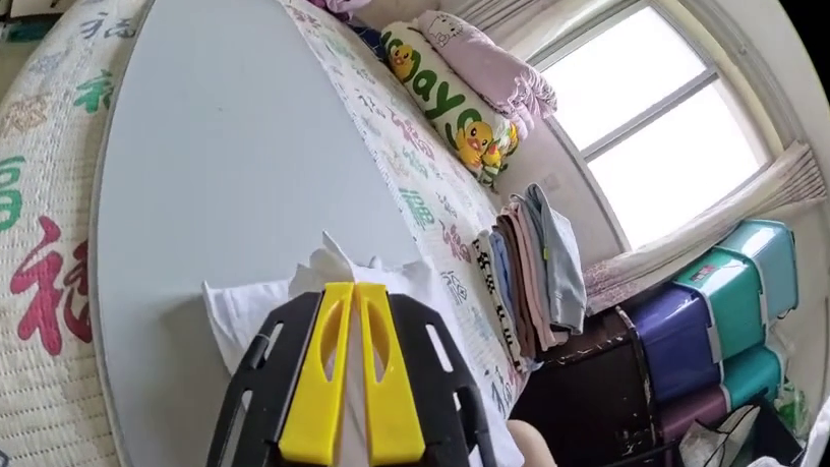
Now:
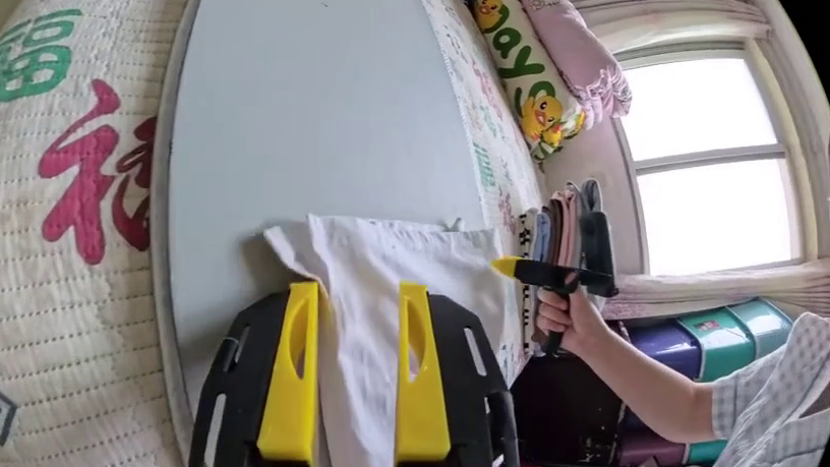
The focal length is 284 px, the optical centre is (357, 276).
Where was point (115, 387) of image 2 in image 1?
[78, 446]
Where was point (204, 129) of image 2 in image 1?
[121, 244]
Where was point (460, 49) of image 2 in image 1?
[375, 106]
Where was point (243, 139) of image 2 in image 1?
[152, 246]
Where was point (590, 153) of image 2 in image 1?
[535, 159]
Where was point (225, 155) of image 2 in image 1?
[139, 261]
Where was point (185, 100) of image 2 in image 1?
[105, 224]
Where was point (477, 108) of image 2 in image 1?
[400, 156]
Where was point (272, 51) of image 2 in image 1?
[171, 166]
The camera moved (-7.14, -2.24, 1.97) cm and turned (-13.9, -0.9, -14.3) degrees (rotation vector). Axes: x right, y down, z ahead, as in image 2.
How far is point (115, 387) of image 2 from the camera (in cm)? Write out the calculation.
Same point in image 1: (78, 446)
Lens distortion: too large to triangulate
Depth ~ 10.4 cm
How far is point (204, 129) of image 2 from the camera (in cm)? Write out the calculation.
Same point in image 1: (121, 244)
Lens distortion: too large to triangulate
Depth ~ 13.9 cm
